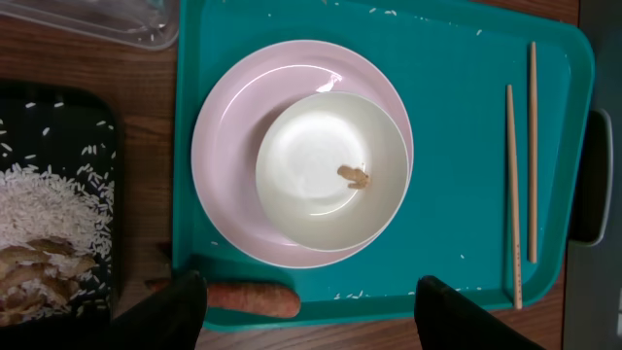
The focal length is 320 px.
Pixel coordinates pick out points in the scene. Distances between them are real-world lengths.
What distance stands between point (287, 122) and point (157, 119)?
0.334 feet

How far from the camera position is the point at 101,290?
0.824 feet

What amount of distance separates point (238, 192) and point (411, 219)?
17.2 centimetres

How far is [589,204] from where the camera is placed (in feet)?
1.13

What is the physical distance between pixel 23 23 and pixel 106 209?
141 mm

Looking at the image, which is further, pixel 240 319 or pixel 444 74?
pixel 444 74

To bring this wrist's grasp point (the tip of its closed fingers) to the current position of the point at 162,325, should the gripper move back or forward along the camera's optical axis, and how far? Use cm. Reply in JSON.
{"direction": "back", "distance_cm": 2.6}

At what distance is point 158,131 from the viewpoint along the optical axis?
24.9 cm

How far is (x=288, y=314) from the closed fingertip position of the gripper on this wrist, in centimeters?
19.2

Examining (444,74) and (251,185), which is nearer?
(251,185)

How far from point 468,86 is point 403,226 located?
0.504ft

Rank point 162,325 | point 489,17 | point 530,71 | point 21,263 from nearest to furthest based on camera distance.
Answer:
1. point 162,325
2. point 21,263
3. point 489,17
4. point 530,71

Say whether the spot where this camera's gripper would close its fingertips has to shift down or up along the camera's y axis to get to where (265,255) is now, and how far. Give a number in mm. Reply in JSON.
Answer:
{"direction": "down", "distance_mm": 33}

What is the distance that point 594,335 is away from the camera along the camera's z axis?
0.35 metres

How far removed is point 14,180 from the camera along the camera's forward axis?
224 millimetres

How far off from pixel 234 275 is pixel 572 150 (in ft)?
1.25

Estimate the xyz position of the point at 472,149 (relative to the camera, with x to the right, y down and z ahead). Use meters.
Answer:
(0.166, -0.027, 0.323)

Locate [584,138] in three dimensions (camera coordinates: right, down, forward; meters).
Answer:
(0.302, -0.041, 0.346)

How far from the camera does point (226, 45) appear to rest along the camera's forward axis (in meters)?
0.25

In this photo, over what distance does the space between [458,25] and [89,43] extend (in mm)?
315

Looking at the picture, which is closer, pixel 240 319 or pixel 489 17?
pixel 240 319

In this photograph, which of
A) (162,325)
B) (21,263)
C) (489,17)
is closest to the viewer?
(162,325)

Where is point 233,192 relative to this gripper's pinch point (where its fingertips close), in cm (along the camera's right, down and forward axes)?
(-6.3, -2.0, 16.3)

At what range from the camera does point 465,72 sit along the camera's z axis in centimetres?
30.9

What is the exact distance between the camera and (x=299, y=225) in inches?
10.39

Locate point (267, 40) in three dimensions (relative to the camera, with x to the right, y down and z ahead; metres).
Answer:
(-0.036, -0.111, 0.258)

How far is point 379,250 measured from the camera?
0.31 metres
